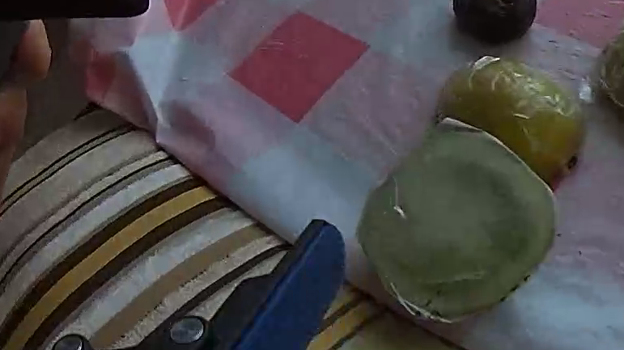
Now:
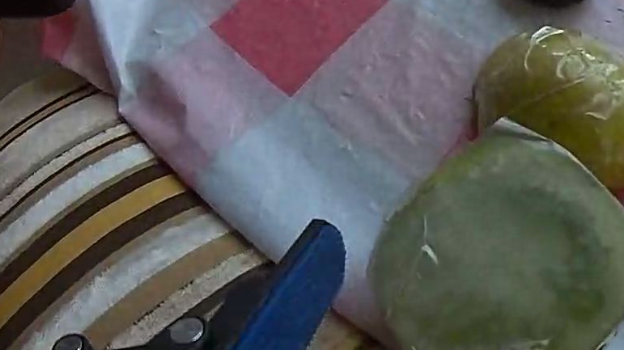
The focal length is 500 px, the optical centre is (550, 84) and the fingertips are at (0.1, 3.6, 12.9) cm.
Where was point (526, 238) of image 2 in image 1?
[467, 198]
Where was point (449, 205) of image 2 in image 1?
[412, 178]
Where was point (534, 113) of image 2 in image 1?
[475, 117]
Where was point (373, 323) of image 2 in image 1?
[365, 278]
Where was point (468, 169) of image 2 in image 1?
[424, 154]
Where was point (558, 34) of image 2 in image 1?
[495, 61]
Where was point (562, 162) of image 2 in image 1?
[491, 145]
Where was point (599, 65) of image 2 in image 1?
[524, 80]
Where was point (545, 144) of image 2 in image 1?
[479, 133]
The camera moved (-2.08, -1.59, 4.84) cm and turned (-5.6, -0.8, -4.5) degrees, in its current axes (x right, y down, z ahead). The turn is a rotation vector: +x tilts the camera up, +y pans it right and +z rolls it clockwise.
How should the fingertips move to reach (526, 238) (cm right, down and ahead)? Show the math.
Same point in image 1: (467, 198)
Lens distortion: small
Without the rotation = (467, 198) rotated by (5.6, 0.8, 4.5) degrees = (469, 141)
Shift in y = 141 - 238 = -97 px
Pixels from centre = 141 - 84 = 57 px
Depth = (focal length · move down - pixels from centre · move ahead) / shift = (500 · (-1.59) - 57 · 4.84) / (-97) = (-795 - 275.88) / (-97) = -1070.88 / (-97) = 11.0 cm
Right of the camera = (x - centre x) · depth / focal length = (526 - 550) · 11.0 / 500 = -0.5 cm
Down from the camera = (y - centre y) · depth / focal length = (238 - 84) · 11.0 / 500 = 3.4 cm
Offset = (right, down, depth) - fingertips = (-0.5, 3.4, 11.0) - (0.1, 3.6, 12.9) = (-0.6, -0.2, -1.9) cm
Between the fingers? yes
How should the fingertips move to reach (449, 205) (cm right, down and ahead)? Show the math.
Same point in image 1: (412, 178)
Lens distortion: small
Without the rotation = (412, 178) rotated by (5.6, 0.8, 4.5) degrees = (416, 117)
Shift in y = 117 - 205 = -88 px
Pixels from centre = 117 - 84 = 33 px
Depth = (focal length · move down - pixels from centre · move ahead) / shift = (500 · (-1.59) - 33 · 4.84) / (-88) = (-795 - 159.72) / (-88) = -954.72 / (-88) = 10.8 cm
Right of the camera = (x - centre x) · depth / focal length = (449 - 550) · 10.8 / 500 = -2.2 cm
Down from the camera = (y - centre y) · depth / focal length = (205 - 84) · 10.8 / 500 = 2.6 cm
Offset = (right, down, depth) - fingertips = (-2.2, 2.6, 10.8) - (0.1, 3.6, 12.9) = (-2.3, -1.0, -2.1) cm
Between the fingers? maybe
